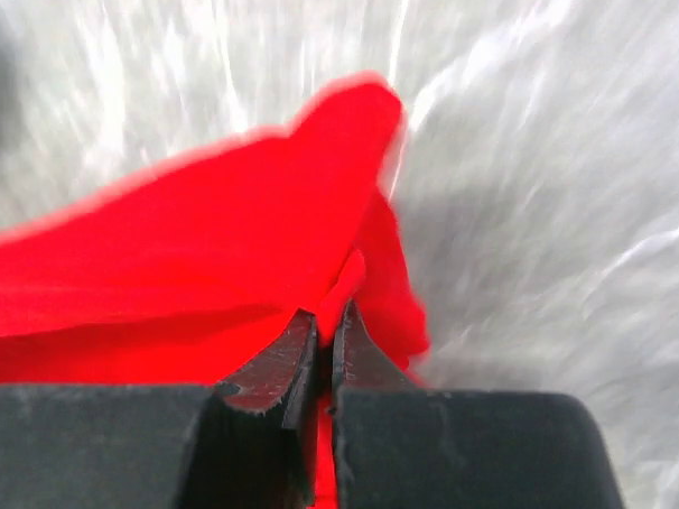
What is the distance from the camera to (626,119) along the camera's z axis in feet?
0.95

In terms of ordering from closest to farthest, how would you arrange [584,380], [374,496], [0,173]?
[374,496] → [584,380] → [0,173]

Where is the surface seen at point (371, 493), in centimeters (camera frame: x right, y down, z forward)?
(0.2, 1.6, 2.9)

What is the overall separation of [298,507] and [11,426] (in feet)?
0.19

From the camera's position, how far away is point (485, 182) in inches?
11.95

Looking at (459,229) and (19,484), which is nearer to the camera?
(19,484)

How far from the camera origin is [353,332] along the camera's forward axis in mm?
109

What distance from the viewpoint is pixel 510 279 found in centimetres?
29.3

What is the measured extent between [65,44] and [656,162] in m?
0.47

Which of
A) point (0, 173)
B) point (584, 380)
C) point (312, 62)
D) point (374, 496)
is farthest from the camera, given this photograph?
point (0, 173)

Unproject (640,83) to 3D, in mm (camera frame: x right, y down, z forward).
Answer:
(204, -116, 291)

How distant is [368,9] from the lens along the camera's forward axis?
334mm

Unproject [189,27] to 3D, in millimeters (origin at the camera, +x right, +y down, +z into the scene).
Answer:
(-123, -187, 361)

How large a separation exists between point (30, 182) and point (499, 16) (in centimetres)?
39.8

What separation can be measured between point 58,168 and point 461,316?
0.35 meters

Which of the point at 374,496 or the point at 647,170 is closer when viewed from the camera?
the point at 374,496

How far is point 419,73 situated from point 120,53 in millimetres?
252

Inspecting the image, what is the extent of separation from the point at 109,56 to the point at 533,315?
0.40 meters

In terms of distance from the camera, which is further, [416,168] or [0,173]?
[0,173]

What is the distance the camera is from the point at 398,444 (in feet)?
0.10

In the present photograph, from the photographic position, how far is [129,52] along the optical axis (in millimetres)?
370

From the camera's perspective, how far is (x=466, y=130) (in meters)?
0.31

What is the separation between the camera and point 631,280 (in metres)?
0.28
